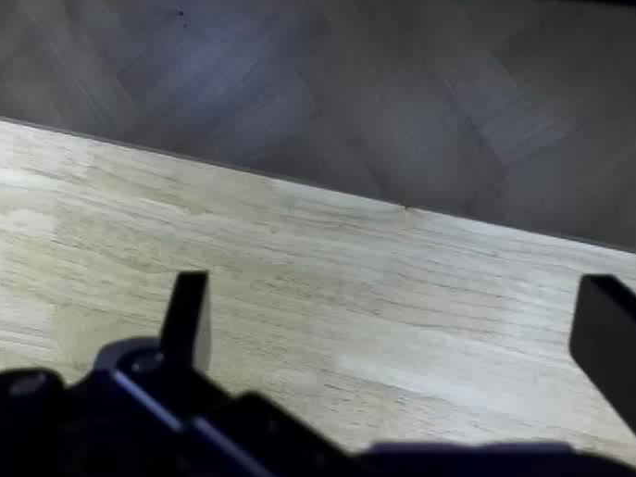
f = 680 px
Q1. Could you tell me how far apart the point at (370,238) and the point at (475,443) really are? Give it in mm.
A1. 177

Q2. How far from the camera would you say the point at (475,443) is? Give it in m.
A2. 0.534

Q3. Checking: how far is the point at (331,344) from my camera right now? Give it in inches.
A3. 20.8

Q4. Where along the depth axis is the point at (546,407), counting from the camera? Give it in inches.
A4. 20.6

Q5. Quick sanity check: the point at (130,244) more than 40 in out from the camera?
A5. nope

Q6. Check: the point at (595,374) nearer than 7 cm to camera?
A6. nope

